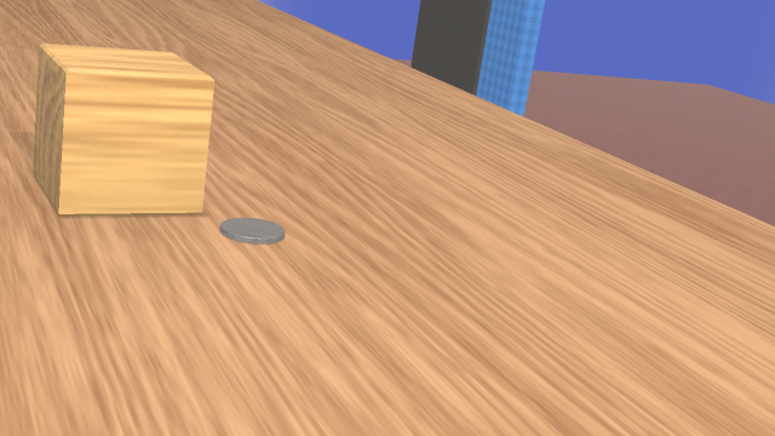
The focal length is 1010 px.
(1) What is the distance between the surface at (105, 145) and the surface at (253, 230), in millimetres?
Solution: ~53 millimeters
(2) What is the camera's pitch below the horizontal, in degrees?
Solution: ~16°
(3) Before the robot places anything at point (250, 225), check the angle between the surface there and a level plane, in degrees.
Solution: ~0°
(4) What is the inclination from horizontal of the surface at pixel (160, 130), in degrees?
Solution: ~90°
